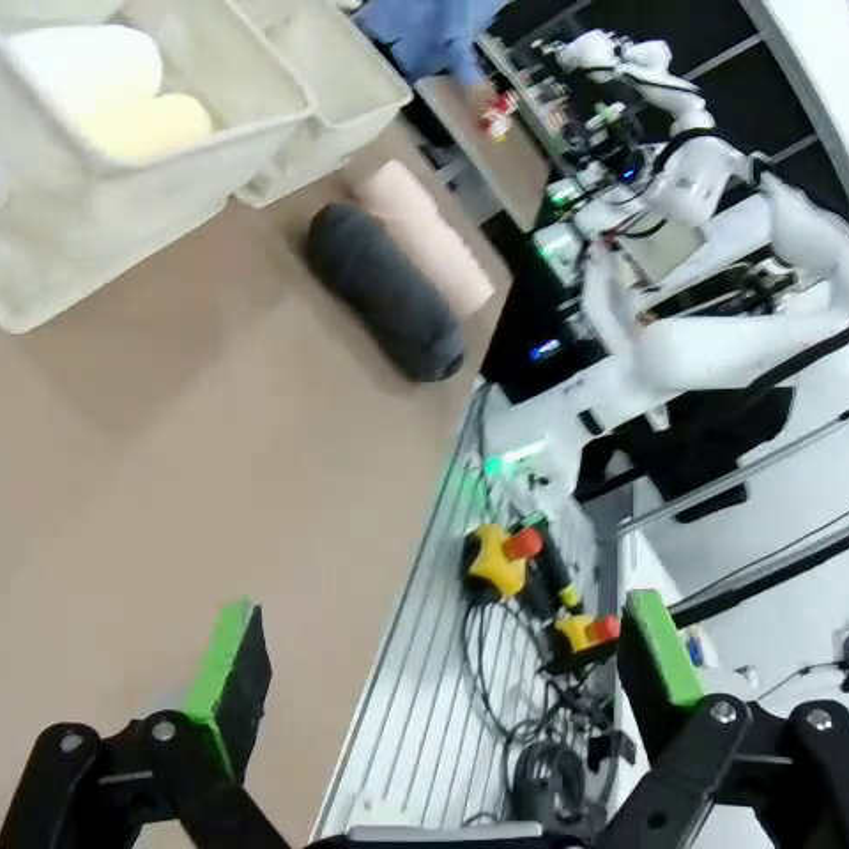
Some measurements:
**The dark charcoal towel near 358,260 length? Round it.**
Probably 0.21 m.

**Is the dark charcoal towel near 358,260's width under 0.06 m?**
no

